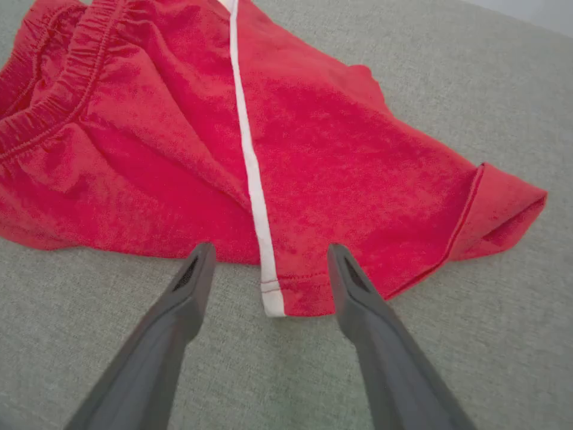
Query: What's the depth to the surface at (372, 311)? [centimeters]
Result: Depth: 7.9 centimeters.
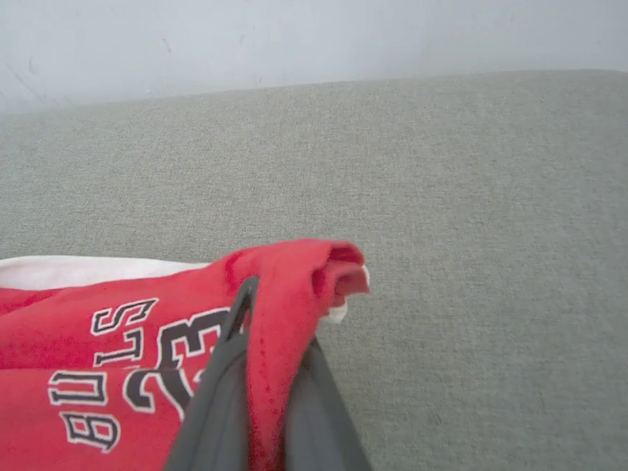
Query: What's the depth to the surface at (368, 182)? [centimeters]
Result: Depth: 28.3 centimeters.
